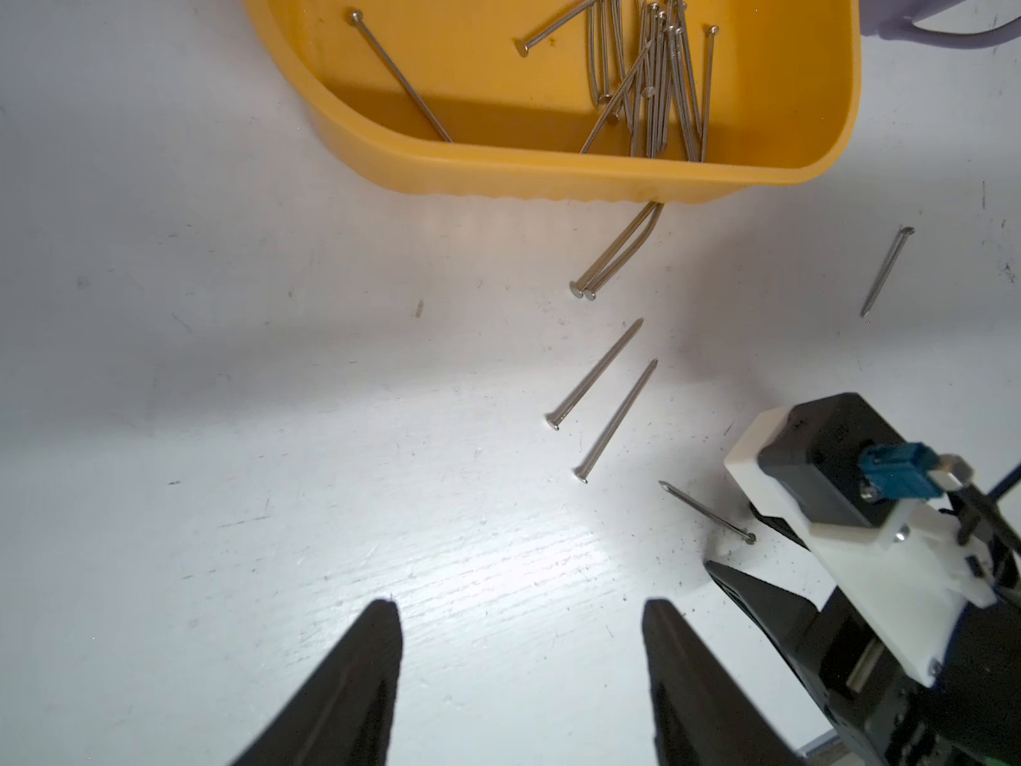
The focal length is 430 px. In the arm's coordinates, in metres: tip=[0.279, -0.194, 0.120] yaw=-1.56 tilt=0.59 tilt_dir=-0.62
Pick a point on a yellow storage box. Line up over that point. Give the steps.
Yellow storage box: pixel (584, 168)
Going straight down, the gripper lands at: (438, 493)
Gap right in the picture ≈ 0.036 m
Gap up in the picture ≈ 0.116 m
Picture right, in the arm's axes = (cos(yaw), sin(yaw)) = (cos(-1.56), sin(-1.56)) = (0.011, -1.000)
Picture up, in the arm's axes = (-sin(yaw), cos(yaw)) = (1.000, 0.011)
Move = gap right × picture right + gap up × picture up = 0.036 × (0.011, -1.000) + 0.116 × (1.000, 0.011) = (0.116, -0.035) m
Goal = tip + move = (0.279, -0.194) + (0.116, -0.035) = (0.395, -0.229) m
Distance to move = √(0.116² + (-0.035)²) = 0.121 m
Lined up before moving (within 0.02 m)? 0.121 ≥ 0.02, so no
